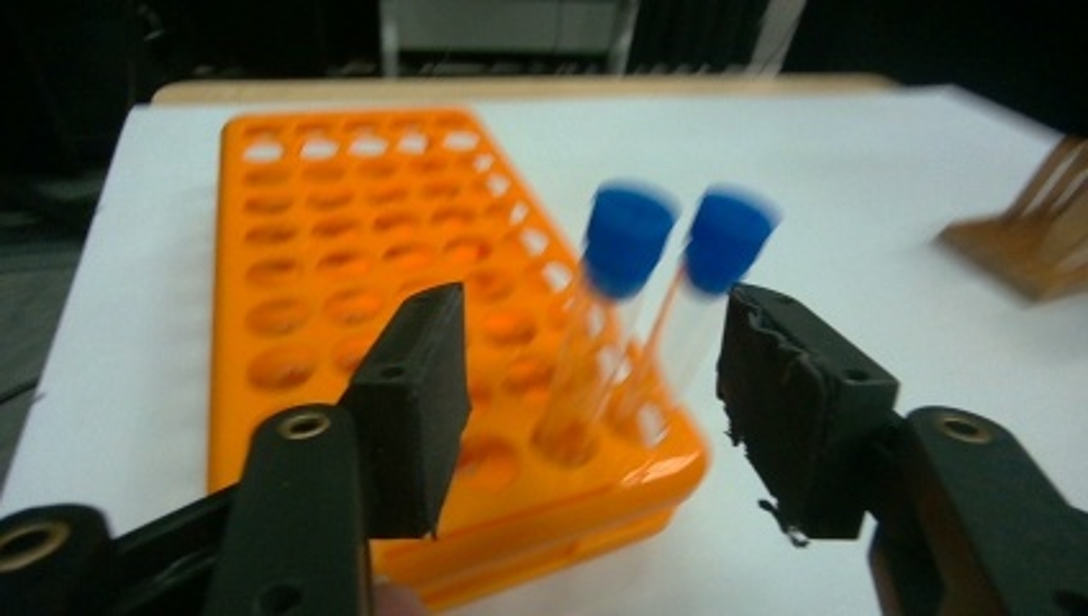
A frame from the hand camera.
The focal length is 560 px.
Which side of the orange plastic rack at (378, 206) is the blue cap at (632, 216) on in the image, left or right?
Right
depth relative to the camera, the blue cap at (632, 216) vs the orange plastic rack at (378, 206): farther or closer?
Closer
Compared with 28 millimeters, is the blue cap at (632, 216) narrower? Answer yes or no.
Yes
